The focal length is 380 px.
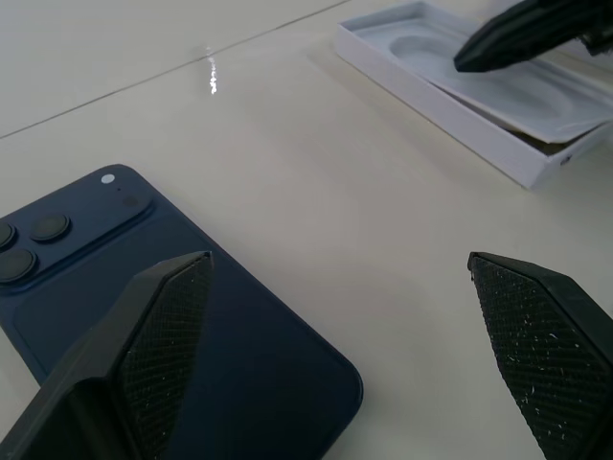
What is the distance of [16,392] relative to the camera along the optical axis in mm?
142

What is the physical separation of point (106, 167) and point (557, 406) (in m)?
0.192

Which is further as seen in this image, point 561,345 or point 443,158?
point 443,158

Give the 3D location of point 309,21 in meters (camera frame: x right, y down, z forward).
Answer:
(0.003, -0.180, 0.320)

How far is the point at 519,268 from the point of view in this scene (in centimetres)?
8.2

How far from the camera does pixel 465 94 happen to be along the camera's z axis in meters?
0.237

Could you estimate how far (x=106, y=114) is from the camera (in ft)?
0.745

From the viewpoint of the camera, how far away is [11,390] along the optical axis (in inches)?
5.58

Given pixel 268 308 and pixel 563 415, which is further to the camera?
pixel 268 308

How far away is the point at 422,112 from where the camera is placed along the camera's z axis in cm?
23.6

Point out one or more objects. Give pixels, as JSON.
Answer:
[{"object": "glossy navy phone", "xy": [254, 355]}]

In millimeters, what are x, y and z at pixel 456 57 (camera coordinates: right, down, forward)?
(99, -116, 248)

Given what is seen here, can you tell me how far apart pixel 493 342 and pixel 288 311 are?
7.0cm

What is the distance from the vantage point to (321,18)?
323 mm

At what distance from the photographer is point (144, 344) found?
0.206ft

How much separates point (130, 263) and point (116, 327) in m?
0.096

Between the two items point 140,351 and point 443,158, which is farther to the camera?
point 443,158

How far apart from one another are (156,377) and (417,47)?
0.958 feet
